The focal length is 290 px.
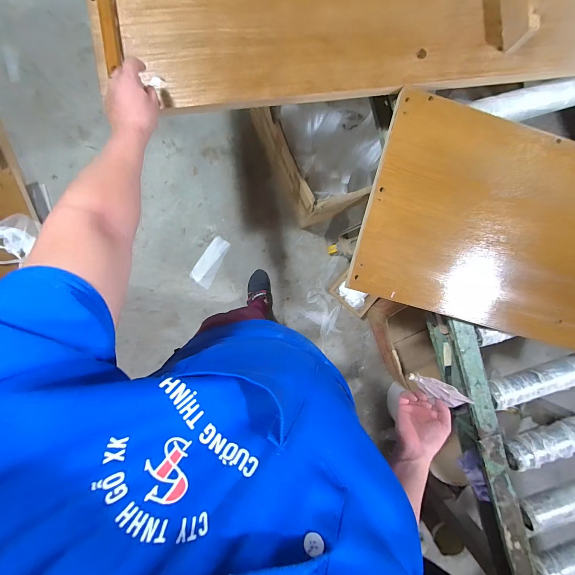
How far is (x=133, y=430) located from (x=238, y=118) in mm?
1359

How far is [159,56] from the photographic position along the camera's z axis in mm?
528

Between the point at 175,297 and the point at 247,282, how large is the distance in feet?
1.094

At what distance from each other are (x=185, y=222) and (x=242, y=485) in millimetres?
1262

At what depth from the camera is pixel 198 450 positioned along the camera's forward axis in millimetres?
170

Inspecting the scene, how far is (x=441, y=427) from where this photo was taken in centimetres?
48.7

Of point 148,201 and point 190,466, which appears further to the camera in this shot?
point 148,201

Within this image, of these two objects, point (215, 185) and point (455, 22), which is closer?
point (455, 22)

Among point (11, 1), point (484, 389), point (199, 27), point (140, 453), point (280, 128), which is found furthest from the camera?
point (11, 1)

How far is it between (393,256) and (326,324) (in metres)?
0.816

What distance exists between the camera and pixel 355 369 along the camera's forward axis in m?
1.360

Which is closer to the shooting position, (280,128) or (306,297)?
(280,128)

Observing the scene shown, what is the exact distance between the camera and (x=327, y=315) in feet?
4.410

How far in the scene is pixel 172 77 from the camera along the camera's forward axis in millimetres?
534

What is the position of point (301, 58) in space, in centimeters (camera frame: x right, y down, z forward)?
(2.7, -43.3, 55.3)

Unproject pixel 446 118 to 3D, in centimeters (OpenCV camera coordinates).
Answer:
(30.8, -32.9, 56.7)

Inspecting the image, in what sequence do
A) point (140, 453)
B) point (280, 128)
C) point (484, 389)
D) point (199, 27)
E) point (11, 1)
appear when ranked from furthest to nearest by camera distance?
point (11, 1)
point (280, 128)
point (484, 389)
point (199, 27)
point (140, 453)

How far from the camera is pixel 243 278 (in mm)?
1314

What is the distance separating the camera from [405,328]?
1.344m

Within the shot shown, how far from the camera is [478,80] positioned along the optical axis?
1.800 ft

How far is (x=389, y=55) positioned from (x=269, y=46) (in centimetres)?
22.9

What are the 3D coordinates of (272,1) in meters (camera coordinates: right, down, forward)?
(-0.028, -0.522, 0.534)

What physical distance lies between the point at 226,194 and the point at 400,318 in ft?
3.173
